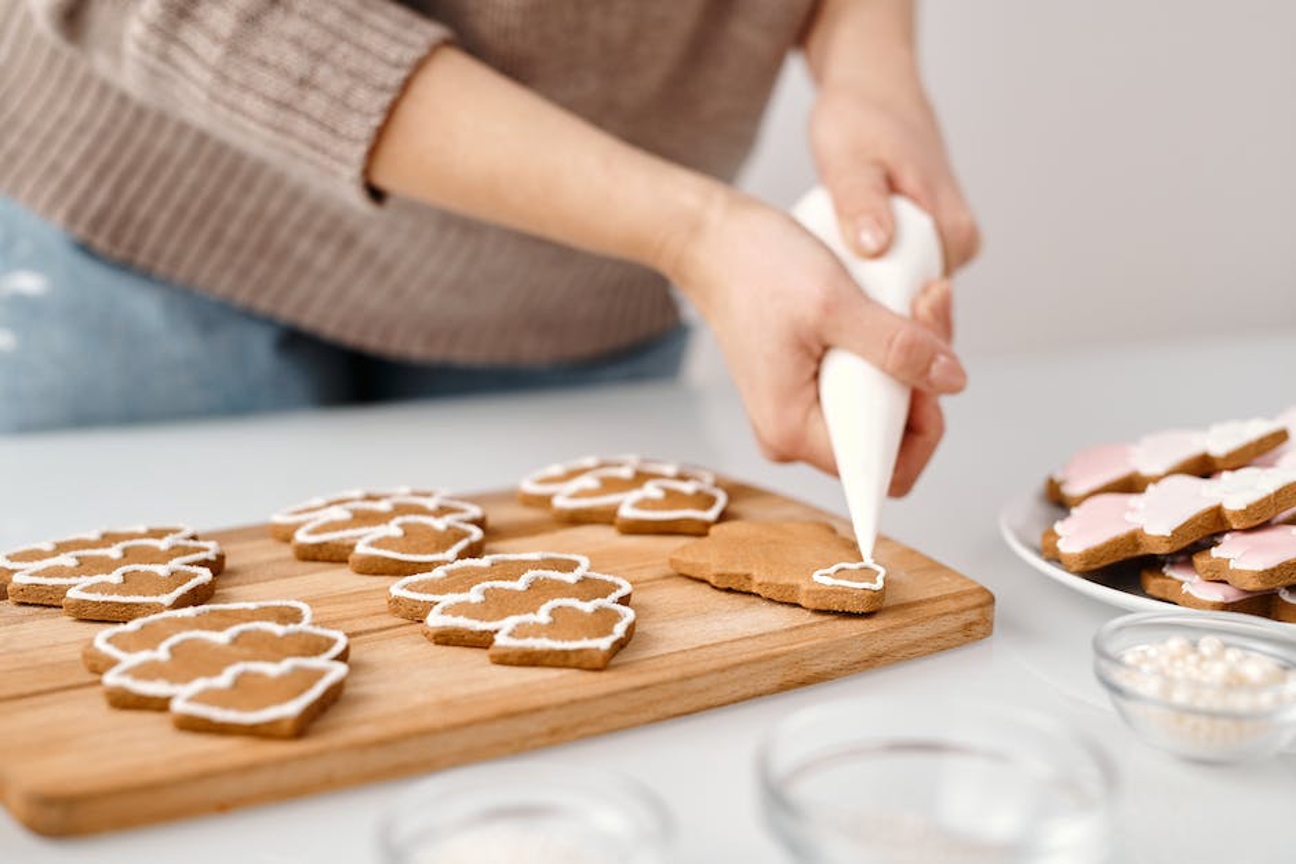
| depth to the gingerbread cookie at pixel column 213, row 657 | 756 mm |
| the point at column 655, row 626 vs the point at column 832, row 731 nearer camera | the point at column 832, row 731 |
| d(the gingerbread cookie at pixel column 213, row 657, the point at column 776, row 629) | 217 mm |
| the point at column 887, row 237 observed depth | 934 mm |
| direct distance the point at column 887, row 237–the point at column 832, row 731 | 318 mm |
